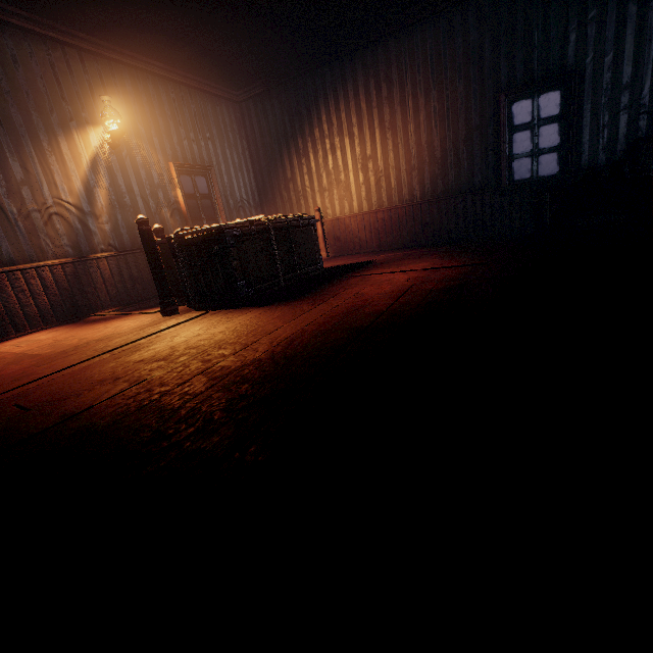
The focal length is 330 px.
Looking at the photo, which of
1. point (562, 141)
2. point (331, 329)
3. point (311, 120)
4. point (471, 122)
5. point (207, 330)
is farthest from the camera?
point (311, 120)

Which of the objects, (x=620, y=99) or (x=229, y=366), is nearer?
(x=229, y=366)

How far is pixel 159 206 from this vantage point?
233 inches

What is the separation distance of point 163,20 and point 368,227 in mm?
4697

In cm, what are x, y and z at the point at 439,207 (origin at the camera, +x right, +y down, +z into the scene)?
(221, -233, 640)

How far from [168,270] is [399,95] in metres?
5.27

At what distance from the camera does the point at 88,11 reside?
14.4ft

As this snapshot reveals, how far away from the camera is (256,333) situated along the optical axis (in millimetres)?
2482

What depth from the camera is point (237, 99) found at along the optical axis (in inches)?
296

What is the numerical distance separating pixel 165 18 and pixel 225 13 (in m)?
0.87

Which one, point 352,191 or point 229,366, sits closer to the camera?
point 229,366

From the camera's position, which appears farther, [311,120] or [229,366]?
[311,120]

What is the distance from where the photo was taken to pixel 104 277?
16.6ft

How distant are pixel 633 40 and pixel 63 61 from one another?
26.5 ft

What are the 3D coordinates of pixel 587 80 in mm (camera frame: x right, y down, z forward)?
(3939, -3723, 4934)

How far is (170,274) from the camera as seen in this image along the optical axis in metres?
4.60

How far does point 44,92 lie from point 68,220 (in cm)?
170

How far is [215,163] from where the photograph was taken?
7.07 meters

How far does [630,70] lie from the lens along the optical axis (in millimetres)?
4707

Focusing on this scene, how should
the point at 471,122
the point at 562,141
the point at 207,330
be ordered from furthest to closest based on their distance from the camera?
the point at 471,122 > the point at 562,141 > the point at 207,330

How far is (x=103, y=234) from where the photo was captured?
5102 mm

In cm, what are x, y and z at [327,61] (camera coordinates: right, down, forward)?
(1, -521, 643)

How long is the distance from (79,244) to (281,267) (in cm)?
308
